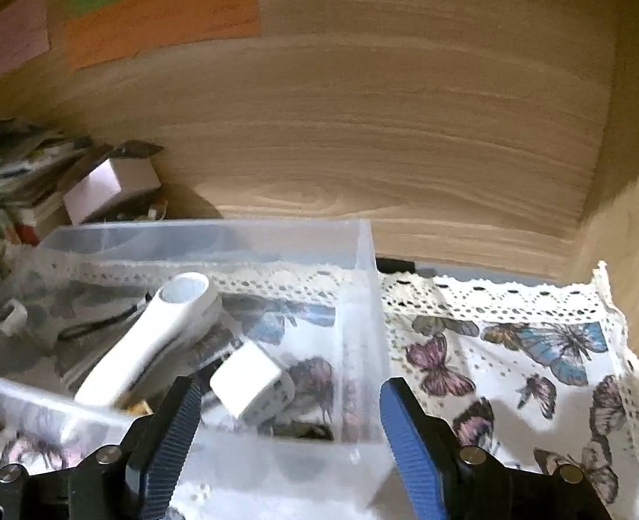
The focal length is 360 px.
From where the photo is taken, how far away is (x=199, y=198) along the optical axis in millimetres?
346

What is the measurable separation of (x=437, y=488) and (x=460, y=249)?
0.303m

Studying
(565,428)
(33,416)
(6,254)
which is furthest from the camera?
(6,254)

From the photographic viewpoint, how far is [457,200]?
0.313 meters

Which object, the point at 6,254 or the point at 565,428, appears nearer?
the point at 565,428

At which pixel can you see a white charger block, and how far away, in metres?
(249, 383), 0.172 metres

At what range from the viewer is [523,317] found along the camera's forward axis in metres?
0.253

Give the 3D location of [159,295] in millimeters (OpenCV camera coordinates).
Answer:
(-109, 23, 226)

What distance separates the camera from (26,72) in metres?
0.263

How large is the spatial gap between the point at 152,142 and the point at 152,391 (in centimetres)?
24.2

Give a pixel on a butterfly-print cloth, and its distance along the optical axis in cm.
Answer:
(309, 516), 14.4 cm

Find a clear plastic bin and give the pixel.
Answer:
[359, 285]

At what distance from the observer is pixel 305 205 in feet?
1.111

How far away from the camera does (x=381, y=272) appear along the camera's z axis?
286mm

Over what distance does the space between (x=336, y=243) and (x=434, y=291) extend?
0.092 m

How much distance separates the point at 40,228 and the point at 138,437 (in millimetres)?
293

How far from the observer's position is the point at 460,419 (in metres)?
0.192

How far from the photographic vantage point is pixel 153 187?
32.2 cm

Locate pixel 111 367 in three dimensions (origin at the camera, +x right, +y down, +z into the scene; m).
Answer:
(-0.127, 0.063, 0.185)

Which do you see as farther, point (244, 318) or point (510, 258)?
point (510, 258)
